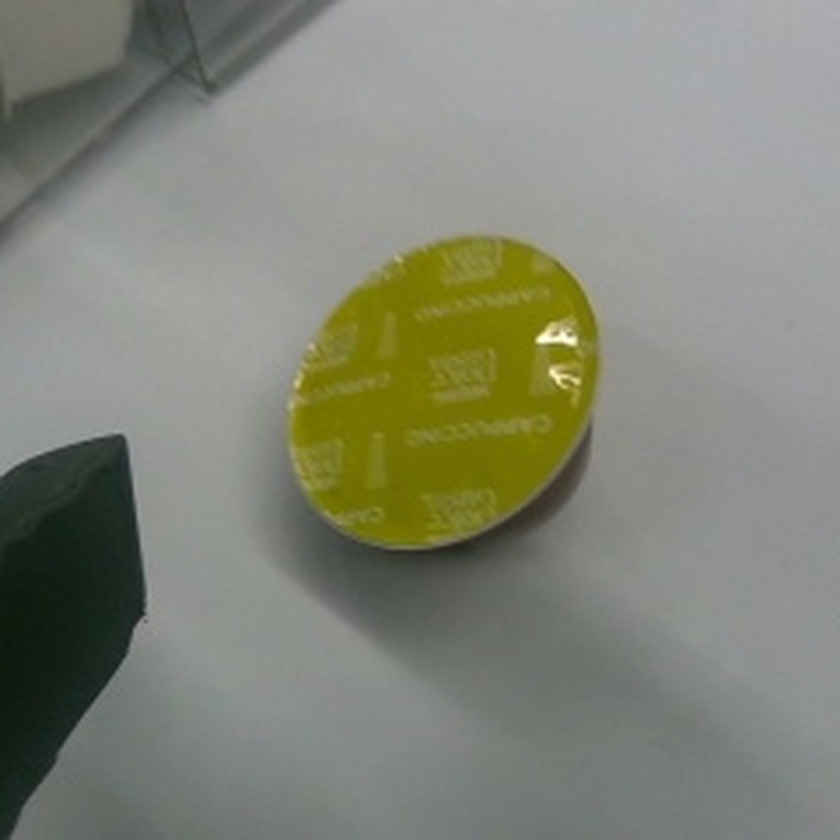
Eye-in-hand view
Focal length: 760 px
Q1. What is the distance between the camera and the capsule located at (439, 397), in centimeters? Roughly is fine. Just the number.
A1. 12

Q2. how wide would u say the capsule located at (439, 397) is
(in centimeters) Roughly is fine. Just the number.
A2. 5

